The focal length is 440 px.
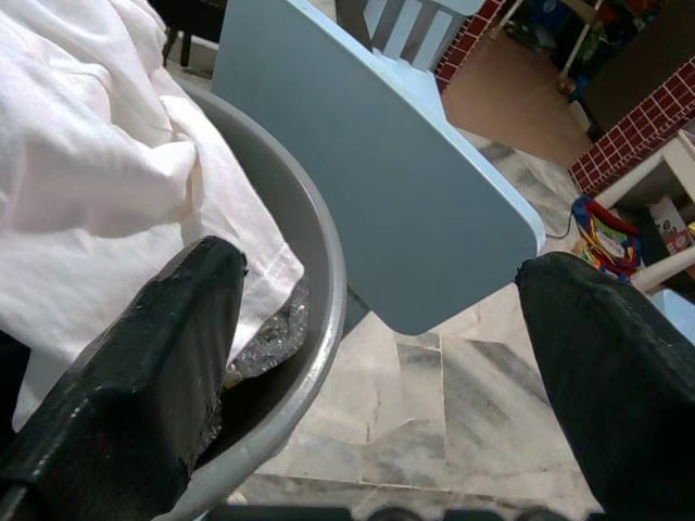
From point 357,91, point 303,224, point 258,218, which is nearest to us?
point 258,218

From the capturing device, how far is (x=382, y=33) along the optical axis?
1207 mm

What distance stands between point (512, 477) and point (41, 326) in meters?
1.08

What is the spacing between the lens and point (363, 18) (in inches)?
36.73

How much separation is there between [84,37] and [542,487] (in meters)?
1.18

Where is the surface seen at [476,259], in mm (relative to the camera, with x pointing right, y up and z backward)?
(112, -2, -380)

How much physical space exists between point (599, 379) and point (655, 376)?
0.01 meters

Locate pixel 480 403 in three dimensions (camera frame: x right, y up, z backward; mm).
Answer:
(326, -360, -1068)

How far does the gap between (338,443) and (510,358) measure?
22.35 inches

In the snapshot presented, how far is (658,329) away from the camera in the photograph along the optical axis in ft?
0.22

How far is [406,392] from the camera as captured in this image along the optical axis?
100.5cm

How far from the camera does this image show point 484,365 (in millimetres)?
1140

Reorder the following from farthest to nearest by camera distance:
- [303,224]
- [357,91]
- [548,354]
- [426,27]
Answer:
[426,27] → [357,91] → [303,224] → [548,354]

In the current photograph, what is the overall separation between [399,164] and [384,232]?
0.227 feet

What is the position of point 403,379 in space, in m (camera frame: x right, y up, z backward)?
(0.130, -0.287, -1.021)

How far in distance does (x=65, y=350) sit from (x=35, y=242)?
38 mm

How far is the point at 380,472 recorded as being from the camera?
884mm

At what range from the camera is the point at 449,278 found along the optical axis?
1.318 ft

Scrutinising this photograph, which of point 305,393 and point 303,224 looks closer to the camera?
point 305,393

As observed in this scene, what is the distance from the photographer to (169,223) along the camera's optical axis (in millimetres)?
205

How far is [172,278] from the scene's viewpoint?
77mm

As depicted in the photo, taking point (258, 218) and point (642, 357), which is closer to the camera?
point (642, 357)

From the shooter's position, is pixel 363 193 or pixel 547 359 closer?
pixel 547 359
